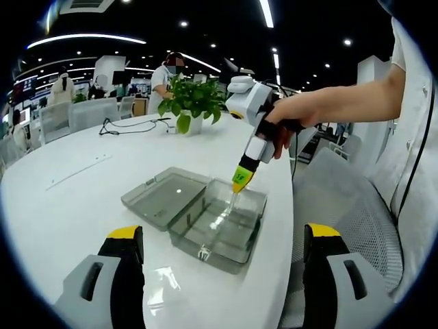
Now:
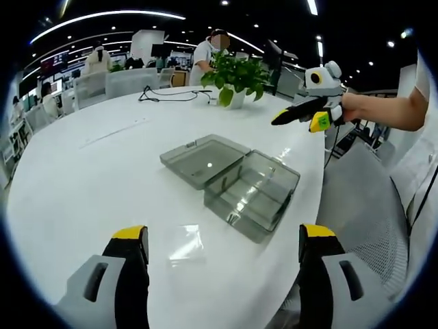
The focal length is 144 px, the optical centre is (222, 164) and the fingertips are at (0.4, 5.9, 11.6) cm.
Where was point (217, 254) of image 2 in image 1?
[196, 293]
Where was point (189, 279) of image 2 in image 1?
[173, 321]
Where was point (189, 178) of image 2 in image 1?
[151, 220]
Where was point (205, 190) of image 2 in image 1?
[169, 231]
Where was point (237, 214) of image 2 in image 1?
[206, 251]
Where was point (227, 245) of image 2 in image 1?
[204, 282]
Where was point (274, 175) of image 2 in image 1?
[239, 200]
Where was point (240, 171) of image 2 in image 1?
[204, 202]
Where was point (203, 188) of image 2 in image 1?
[167, 230]
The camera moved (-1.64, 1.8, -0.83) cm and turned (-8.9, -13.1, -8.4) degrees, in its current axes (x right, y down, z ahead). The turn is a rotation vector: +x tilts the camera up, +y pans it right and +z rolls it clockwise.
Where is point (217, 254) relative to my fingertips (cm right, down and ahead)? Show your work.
In image 1: (196, 293)
Lens distortion: too large to triangulate
Depth by eye ≈ 16.6 cm
Right of the camera ≈ -0.6 cm
Down from the camera ≈ 12.1 cm
From the fingertips = (right, down, depth) - fingertips = (-0.6, 12.1, 16.6) - (0.4, 5.9, 11.6) = (-1.0, 6.2, 5.0) cm
Would closing now pinch that exact spot? no
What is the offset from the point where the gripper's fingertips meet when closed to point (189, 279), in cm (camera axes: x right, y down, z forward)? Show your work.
In image 1: (173, 321)
Lens distortion: too large to triangulate
Depth by eye ≈ 13.1 cm
Right of the camera ≈ -4.1 cm
Down from the camera ≈ 14.2 cm
From the fingertips = (right, down, depth) - fingertips = (-4.1, 14.2, 13.1) - (0.4, 5.9, 11.6) = (-4.5, 8.3, 1.5) cm
Would closing now pinch that exact spot? no
